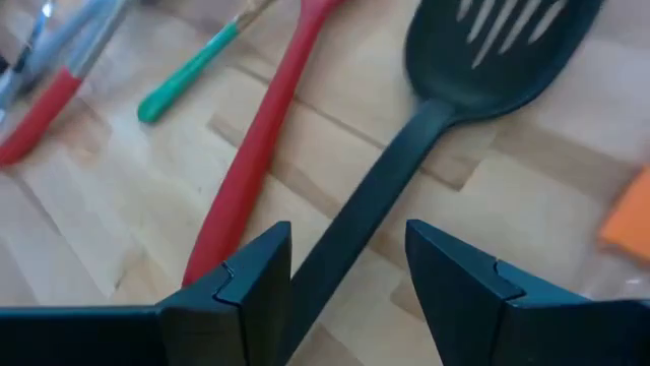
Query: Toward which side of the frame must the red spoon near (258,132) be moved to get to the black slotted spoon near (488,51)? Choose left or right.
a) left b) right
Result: b) right
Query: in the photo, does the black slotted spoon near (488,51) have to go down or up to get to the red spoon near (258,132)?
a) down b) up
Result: a) down
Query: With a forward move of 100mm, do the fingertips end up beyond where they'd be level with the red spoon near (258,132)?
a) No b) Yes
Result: b) Yes
